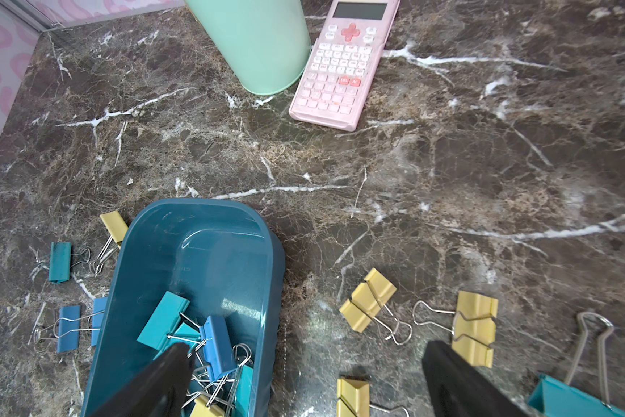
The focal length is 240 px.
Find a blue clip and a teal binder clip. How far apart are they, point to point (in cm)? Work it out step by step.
Blue clip: at (59, 269), depth ≈ 33.2 cm
Teal binder clip: at (587, 414), depth ≈ 16.8 cm
Difference across the image ≈ 53.5 cm
Depth difference = 33.2 - 16.8 = 16.4 cm
Distance = √(difference across the image² + depth difference²) = √(53.5² + 16.4²) = 56.0 cm
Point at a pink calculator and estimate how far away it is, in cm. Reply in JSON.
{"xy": [329, 98], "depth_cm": 26.9}
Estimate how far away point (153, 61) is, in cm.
39.2
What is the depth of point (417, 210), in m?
0.236
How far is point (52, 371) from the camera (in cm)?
31.7
